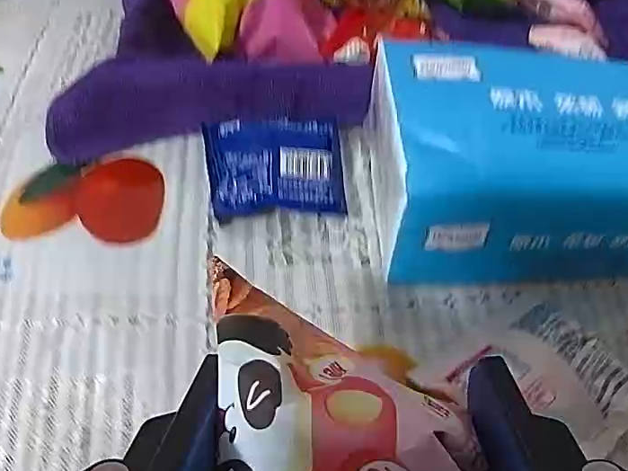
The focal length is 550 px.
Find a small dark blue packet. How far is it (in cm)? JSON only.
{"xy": [276, 171], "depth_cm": 23.1}
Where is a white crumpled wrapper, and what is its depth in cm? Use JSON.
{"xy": [570, 377], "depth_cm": 17.8}
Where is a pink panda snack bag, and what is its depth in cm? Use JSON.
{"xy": [328, 458], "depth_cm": 8.6}
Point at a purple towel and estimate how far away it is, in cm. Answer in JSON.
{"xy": [184, 90], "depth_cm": 23.7}
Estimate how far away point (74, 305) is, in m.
0.201
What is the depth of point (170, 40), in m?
0.263
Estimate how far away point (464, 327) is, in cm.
21.2
